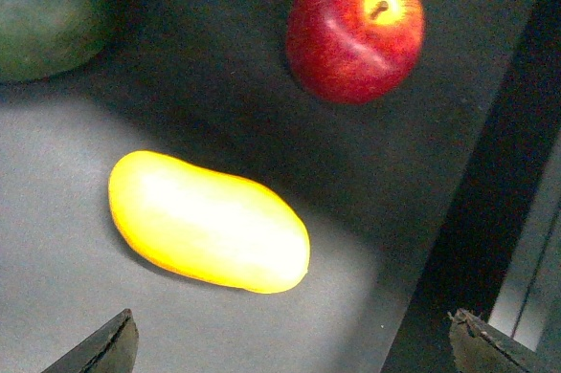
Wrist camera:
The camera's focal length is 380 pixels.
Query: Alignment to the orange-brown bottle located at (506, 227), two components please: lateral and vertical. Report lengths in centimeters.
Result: I don't see an orange-brown bottle.
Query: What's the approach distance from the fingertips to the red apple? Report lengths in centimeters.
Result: Around 15.7 cm to go.
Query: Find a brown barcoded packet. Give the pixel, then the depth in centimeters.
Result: I can't tell, because I don't see any brown barcoded packet.
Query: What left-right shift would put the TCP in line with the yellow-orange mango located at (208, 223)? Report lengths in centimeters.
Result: I'd say 3.2 cm left.
